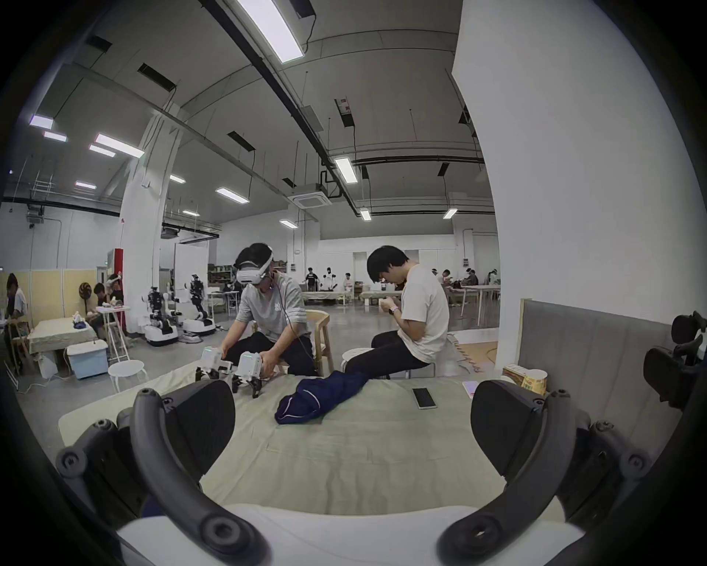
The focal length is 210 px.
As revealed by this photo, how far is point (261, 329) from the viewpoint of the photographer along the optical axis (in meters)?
1.35

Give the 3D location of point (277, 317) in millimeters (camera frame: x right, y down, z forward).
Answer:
(-483, 211, 1261)

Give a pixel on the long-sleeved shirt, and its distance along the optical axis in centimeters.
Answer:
(321,390), 75.4 centimeters

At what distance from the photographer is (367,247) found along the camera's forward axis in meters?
8.79

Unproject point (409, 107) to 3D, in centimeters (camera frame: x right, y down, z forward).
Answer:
(145.4, -458.5, 406.9)

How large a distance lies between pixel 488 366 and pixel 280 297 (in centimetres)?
211.4

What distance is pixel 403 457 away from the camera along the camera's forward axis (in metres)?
0.44

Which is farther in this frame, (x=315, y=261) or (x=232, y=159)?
(x=315, y=261)

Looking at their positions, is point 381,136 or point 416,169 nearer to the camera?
point 381,136

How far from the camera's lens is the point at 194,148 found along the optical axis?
169.89 inches

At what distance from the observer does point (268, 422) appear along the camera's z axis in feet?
1.98

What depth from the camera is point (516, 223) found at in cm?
101.3

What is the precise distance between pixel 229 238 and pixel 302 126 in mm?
8374

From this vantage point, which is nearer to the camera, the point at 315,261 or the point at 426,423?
the point at 426,423

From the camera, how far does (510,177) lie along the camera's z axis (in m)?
0.98

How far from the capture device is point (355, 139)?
5.50 m

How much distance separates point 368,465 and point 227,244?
11285 millimetres

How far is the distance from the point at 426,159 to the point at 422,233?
4.58m
